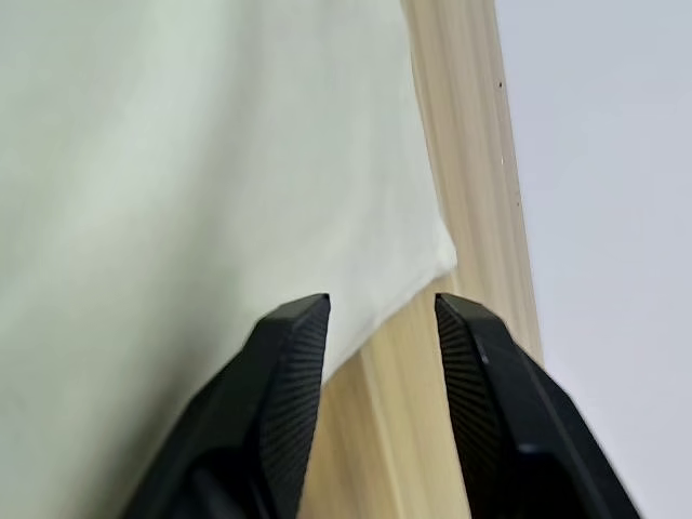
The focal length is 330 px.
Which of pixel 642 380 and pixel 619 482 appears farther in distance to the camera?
pixel 642 380

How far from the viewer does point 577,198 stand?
1.370 feet

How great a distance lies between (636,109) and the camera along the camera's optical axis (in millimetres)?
367

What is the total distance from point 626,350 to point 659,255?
0.131 metres

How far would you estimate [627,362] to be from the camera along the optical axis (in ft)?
1.433

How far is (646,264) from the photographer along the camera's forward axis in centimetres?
39.9

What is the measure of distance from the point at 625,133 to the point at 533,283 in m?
0.210

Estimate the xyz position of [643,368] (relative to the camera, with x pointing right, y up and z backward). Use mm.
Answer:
(384, -119, -428)

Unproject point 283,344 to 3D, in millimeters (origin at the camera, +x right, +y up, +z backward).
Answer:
(-13, -13, -66)

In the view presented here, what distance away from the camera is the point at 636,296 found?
16.27 inches

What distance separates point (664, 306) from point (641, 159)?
18.1 cm

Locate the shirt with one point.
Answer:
(162, 161)

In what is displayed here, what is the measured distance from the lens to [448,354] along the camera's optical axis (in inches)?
3.19

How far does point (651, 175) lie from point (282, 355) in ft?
1.619

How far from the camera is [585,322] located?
45.3 centimetres

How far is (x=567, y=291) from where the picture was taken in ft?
1.493
